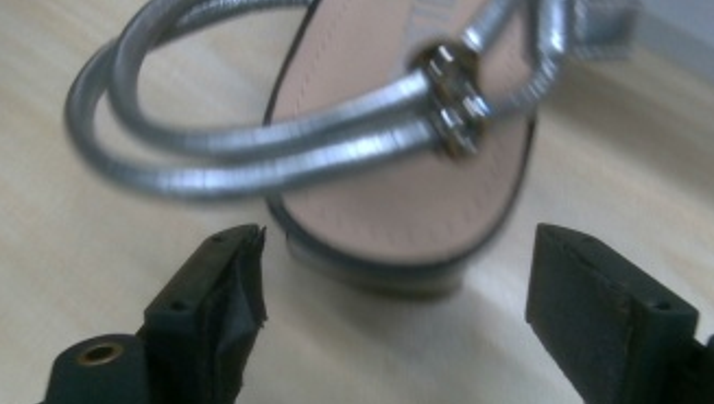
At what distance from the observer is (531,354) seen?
0.408 ft

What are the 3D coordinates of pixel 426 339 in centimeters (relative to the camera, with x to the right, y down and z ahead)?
(1.9, 3.7, 12.7)

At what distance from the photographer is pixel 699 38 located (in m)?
0.143

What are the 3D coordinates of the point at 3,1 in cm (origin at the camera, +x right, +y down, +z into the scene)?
(-12.7, -7.2, 17.2)

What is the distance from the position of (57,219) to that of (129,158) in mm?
28

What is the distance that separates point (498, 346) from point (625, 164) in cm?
6.7

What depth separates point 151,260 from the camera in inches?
5.41

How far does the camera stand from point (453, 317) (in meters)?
0.129

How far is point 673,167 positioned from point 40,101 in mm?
200

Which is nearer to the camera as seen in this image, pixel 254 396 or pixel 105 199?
pixel 254 396

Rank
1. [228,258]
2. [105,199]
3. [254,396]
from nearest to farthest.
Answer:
[228,258]
[254,396]
[105,199]

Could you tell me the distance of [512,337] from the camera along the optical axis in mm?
126

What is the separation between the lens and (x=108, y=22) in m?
0.167

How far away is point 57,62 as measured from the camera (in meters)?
0.162

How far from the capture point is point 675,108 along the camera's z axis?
147mm

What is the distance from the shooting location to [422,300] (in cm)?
13.1

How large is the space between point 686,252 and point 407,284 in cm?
7.9

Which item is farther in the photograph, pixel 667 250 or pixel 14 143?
pixel 14 143

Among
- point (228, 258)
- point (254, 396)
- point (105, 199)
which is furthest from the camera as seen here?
point (105, 199)

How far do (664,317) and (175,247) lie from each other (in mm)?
121

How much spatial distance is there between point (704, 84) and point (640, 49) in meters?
0.022

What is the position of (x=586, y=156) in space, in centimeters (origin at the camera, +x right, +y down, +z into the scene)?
(6.8, -1.4, 14.3)
